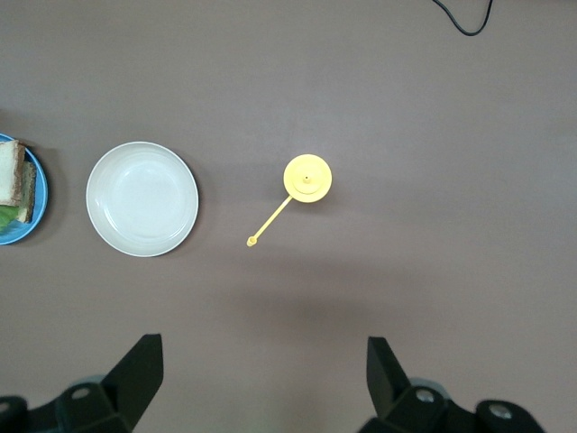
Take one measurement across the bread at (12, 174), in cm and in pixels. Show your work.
Physical span ~ 10.7 cm
Opposite edges: (12, 141), (12, 205)
Apparent span = 205 - 141 = 64 px
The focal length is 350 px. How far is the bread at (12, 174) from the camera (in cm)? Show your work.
Depth = focal length * physical span / apparent span = 350 * 10.7 / 64 = 58.5 cm
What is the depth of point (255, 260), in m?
0.62
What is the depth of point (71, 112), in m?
0.61
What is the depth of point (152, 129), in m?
0.61
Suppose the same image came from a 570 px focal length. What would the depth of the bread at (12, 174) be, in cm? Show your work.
Depth = focal length * physical span / apparent span = 570 * 10.7 / 64 = 95.3 cm
